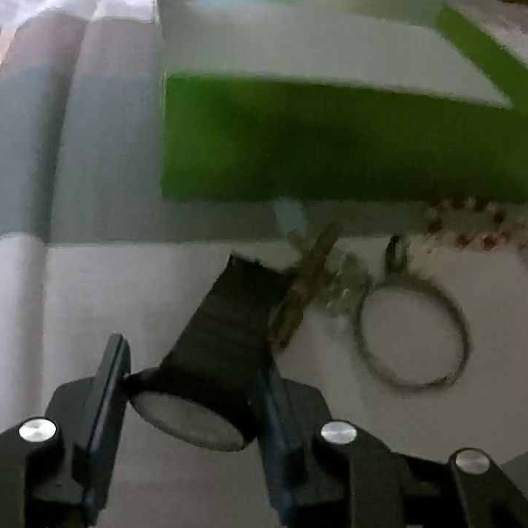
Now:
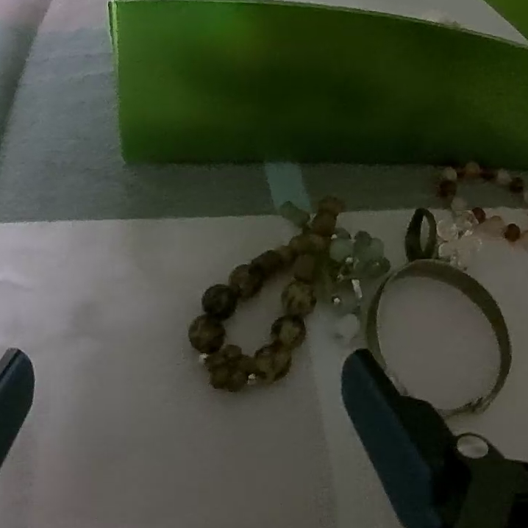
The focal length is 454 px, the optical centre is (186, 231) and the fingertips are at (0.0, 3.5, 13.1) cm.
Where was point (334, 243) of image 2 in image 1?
[328, 261]
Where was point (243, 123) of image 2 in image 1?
[259, 170]
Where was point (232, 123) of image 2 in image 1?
[250, 170]
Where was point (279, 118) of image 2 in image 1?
[285, 165]
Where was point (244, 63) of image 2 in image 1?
[258, 126]
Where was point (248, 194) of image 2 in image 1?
[259, 224]
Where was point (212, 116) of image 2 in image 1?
[235, 165]
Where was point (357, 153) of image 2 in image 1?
[348, 191]
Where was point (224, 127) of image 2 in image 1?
[244, 173]
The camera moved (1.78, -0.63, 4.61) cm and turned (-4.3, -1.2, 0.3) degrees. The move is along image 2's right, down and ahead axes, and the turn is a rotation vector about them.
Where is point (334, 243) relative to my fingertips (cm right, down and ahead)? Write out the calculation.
Match in image 1: (328, 261)
Lens distortion: small
Without the rotation = (328, 261) rotated by (4.3, 1.2, -0.3) degrees = (338, 226)
Parallax in y = 226 - 243 = -17 px
Pixels from centre = 226 - 231 = -5 px
Depth = (focal length × move down - pixels from centre × move ahead) / parallax = (454 × (-0.63) - (-5) × 4.61) / (-17) = (-286.02 - (-23.05)) / (-17) = -262.97 / (-17) = 15.5 cm
Right of the camera ≈ 5.3 cm
Down from the camera ≈ 0.4 cm
Offset = (right, down, depth) - fingertips = (5.3, 0.4, 15.5) - (0.0, 3.5, 13.1) = (5.3, -3.1, 2.4) cm
If I closed now, would that point be between the fingertips? no
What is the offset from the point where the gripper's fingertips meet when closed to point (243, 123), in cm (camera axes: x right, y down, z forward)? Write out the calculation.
Match in image 1: (259, 170)
Lens distortion: small
Without the rotation = (259, 170) rotated by (4.3, 1.2, -0.3) degrees = (269, 134)
Parallax in x = 269 - 243 = 26 px
Pixels from centre = 269 - 186 = 83 px
Depth = (focal length × move right - pixels from centre × move ahead) / parallax = (454 × 1.78 - 83 × 4.61) / 26 = (808.12 - 382.63) / 26 = 425.49 / 26 = 16.4 cm
Right of the camera = (x - centre x) × depth / focal length = (243 - 186) × 16.4 / 454 = 2.1 cm
Down from the camera = (y - centre y) × depth / focal length = (123 - 231) × 16.4 / 454 = -3.9 cm
Offset = (right, down, depth) - fingertips = (2.1, -3.9, 16.4) - (0.0, 3.5, 13.1) = (2.1, -7.4, 3.3) cm
If I closed now, would that point be between the fingertips? no
